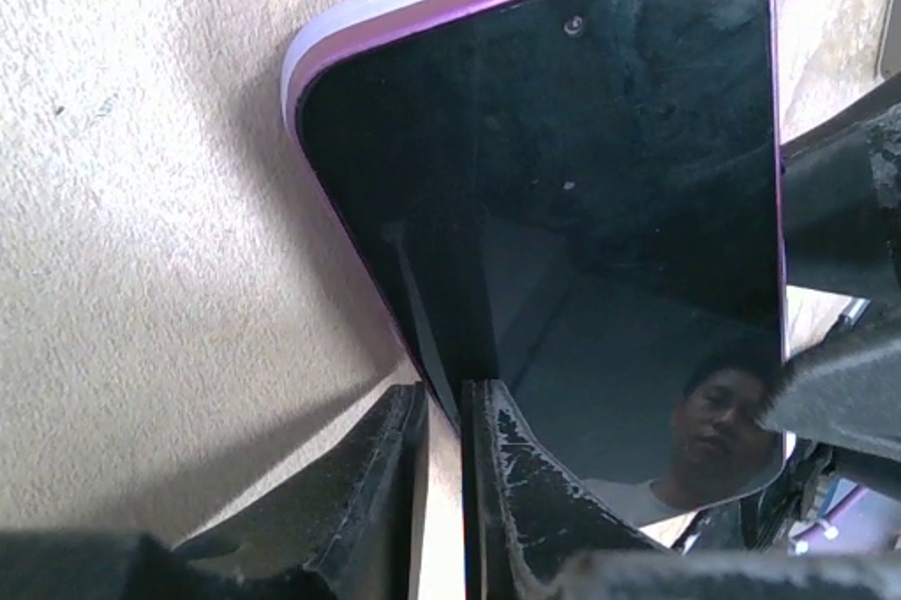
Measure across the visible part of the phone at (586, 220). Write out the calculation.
True size: about 7.4 cm
Opposite edges: (346, 229), (775, 213)
Size in pixels = sqrt((775 - 346)^2 + (229 - 213)^2) = 429 px
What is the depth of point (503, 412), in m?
0.124
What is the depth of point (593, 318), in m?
0.140
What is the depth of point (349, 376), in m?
0.149
